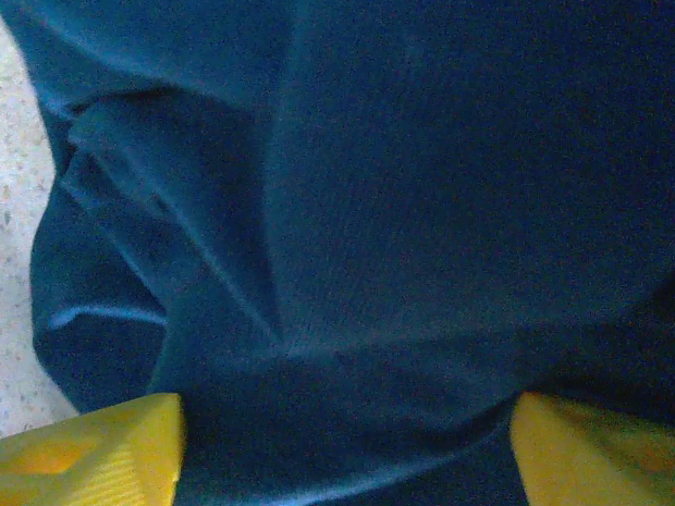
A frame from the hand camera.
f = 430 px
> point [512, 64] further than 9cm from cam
No.
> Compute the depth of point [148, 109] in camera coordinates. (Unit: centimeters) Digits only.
11.0
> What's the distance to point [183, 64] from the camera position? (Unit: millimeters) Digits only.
105
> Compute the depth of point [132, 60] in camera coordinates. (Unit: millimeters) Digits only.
109
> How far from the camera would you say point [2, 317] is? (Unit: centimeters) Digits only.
20.1
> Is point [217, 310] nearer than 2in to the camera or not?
No.
